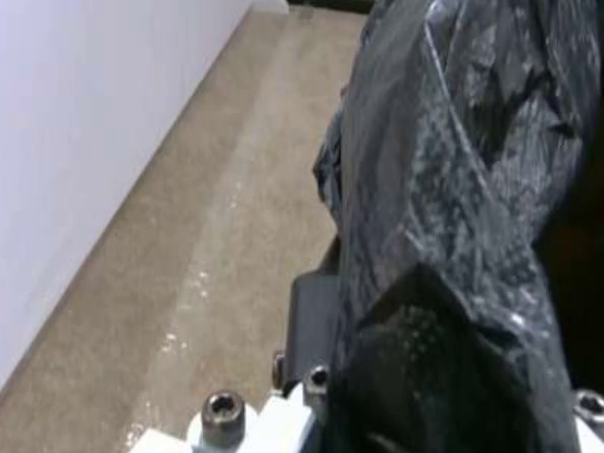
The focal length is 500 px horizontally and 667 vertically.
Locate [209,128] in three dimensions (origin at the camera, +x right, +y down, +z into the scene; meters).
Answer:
(-0.207, -0.167, 1.155)

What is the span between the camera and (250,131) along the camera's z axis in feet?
3.807

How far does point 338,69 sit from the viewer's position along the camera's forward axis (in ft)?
4.846

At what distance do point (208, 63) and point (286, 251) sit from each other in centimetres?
64.0

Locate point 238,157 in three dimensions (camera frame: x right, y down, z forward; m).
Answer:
(-0.133, -0.109, 1.073)

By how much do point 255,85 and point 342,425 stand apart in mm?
1293

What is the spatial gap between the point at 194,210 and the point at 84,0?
31.1 cm

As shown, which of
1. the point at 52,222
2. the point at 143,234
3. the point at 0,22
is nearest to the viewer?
the point at 0,22

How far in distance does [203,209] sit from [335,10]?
117.4 cm

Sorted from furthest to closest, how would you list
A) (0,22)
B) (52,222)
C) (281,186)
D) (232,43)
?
(232,43) > (281,186) > (52,222) > (0,22)

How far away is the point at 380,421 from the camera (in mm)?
87

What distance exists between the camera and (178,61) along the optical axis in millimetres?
1123

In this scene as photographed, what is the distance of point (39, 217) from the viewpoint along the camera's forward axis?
65.5 centimetres

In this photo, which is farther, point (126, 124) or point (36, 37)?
point (126, 124)

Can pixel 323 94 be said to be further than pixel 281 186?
Yes

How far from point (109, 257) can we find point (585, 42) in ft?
2.620

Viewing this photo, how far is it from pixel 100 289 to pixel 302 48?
3.270 feet

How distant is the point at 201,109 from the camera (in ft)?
4.000

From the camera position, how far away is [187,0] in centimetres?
115.5

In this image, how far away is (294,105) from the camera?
1.277 m

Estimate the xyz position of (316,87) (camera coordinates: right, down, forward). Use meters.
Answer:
(0.043, -0.284, 1.376)

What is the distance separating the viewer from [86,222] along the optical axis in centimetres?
77.2
